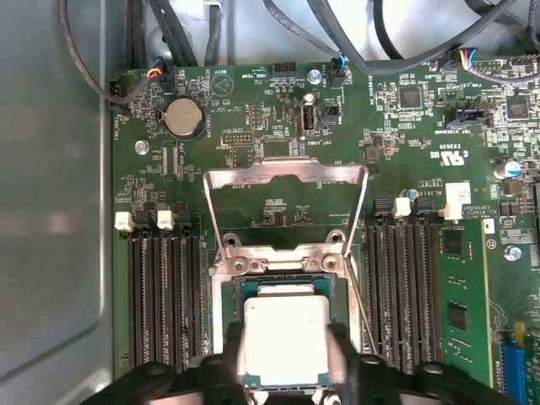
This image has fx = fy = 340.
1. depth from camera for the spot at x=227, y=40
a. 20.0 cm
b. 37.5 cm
a. 20.0 cm
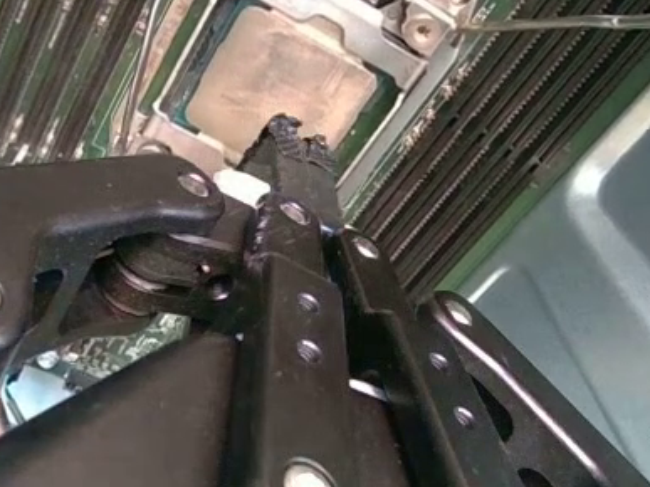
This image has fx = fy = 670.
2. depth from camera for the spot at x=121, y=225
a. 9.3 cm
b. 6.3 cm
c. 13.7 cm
a. 9.3 cm
